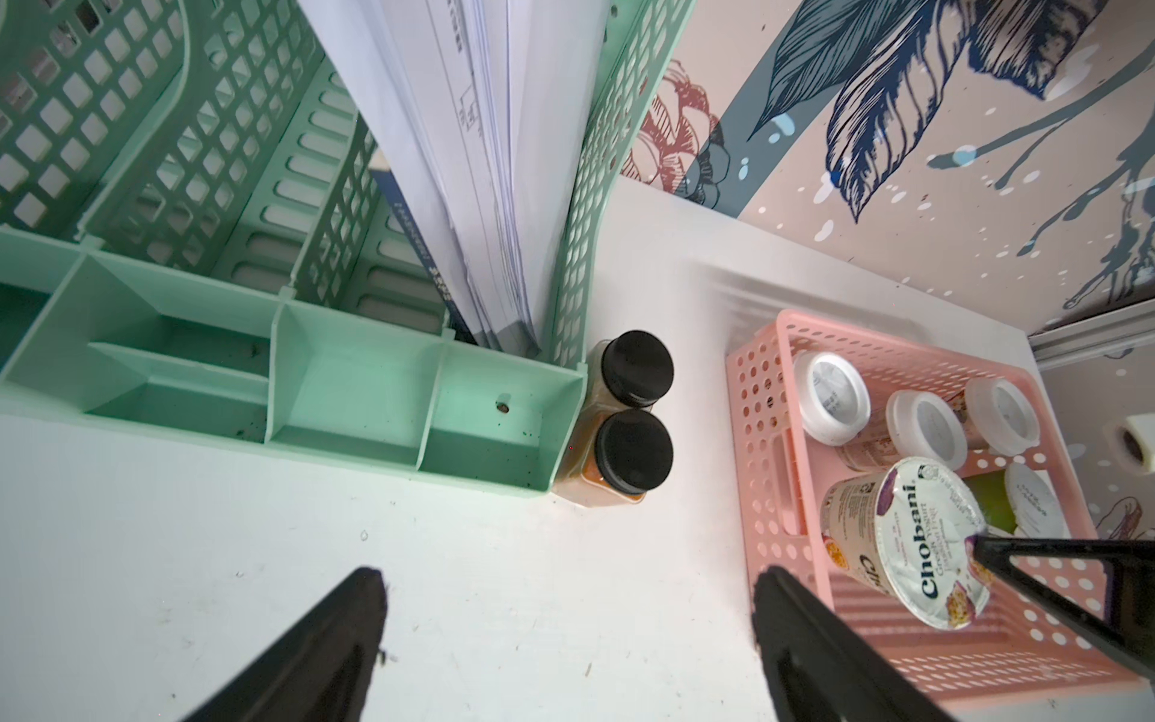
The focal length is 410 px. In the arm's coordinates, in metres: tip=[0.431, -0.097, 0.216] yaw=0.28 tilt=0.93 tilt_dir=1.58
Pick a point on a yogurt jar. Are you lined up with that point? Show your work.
Yogurt jar: pixel (900, 520)
Going straight down, the gripper lands at: (467, 555)
Gap right in the picture ≈ 0.245 m
Gap up in the picture ≈ 0.019 m
Picture right, in the arm's axes = (cos(yaw), sin(yaw)) = (cos(0.28), sin(0.28)) = (0.961, 0.276)
Picture up, in the arm's axes = (-sin(yaw), cos(yaw)) = (-0.276, 0.961)
Move = gap right × picture right + gap up × picture up = 0.245 × (0.961, 0.276) + 0.019 × (-0.276, 0.961) = (0.230, 0.086) m
New position = tip + move = (0.431, -0.097) + (0.230, 0.086) = (0.661, -0.011) m
Length of the move = √(0.230² + 0.086²) = 0.246 m
Lined up (within 0.02 m)? 0.246 ≥ 0.02, so no
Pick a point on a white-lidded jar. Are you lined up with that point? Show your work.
White-lidded jar: pixel (828, 379)
Going straight down, the gripper lands at: (467, 555)
Gap right in the picture ≈ 0.267 m
Gap up in the picture ≈ 0.121 m
Picture right, in the arm's axes = (cos(yaw), sin(yaw)) = (cos(0.28), sin(0.28)) = (0.961, 0.276)
Picture up, in the arm's axes = (-sin(yaw), cos(yaw)) = (-0.276, 0.961)
Move = gap right × picture right + gap up × picture up = 0.267 × (0.961, 0.276) + 0.121 × (-0.276, 0.961) = (0.223, 0.190) m
New position = tip + move = (0.431, -0.097) + (0.223, 0.190) = (0.654, 0.093) m
Length of the move = √(0.223² + 0.190²) = 0.293 m
Lined up (within 0.02 m)? 0.293 ≥ 0.02, so no
